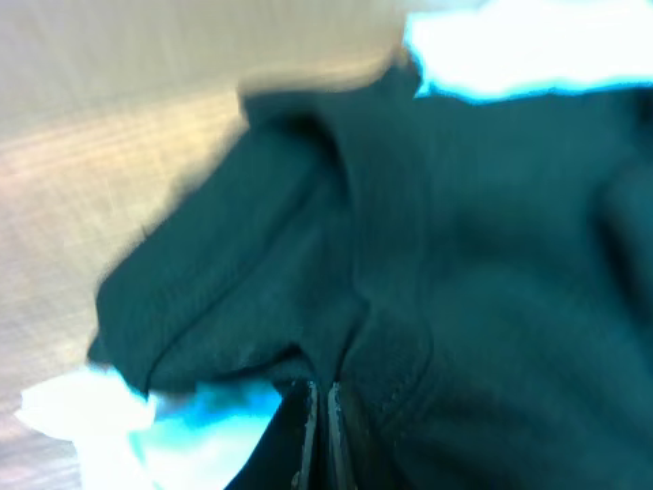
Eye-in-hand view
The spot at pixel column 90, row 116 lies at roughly 237 mm from the camera.
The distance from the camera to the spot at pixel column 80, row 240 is 196 mm.
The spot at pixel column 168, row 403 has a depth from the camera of 147 mm.
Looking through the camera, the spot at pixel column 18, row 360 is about 166 mm away.
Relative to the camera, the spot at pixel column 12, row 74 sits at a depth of 206 mm.
